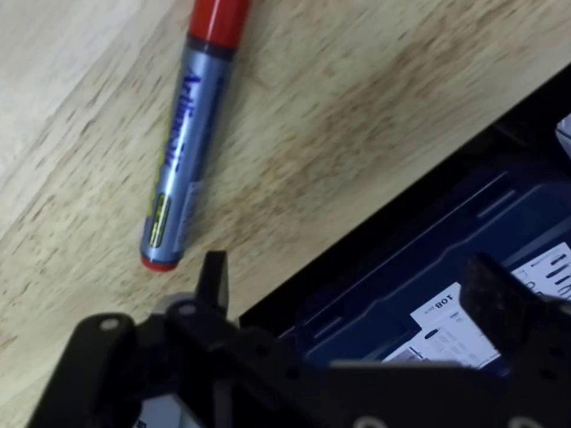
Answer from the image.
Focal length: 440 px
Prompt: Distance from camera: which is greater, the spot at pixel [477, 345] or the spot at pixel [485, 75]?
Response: The spot at pixel [477, 345]

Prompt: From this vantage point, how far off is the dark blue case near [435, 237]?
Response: Around 50.0 cm

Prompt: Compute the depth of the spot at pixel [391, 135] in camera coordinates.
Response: Around 17.8 cm

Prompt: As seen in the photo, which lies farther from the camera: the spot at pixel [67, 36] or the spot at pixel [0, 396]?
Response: The spot at pixel [0, 396]

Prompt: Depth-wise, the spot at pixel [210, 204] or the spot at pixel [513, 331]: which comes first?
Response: The spot at pixel [513, 331]

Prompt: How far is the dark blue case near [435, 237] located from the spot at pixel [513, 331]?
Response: Around 38.3 cm

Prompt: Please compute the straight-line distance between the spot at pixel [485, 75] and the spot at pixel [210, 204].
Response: Around 11.9 cm

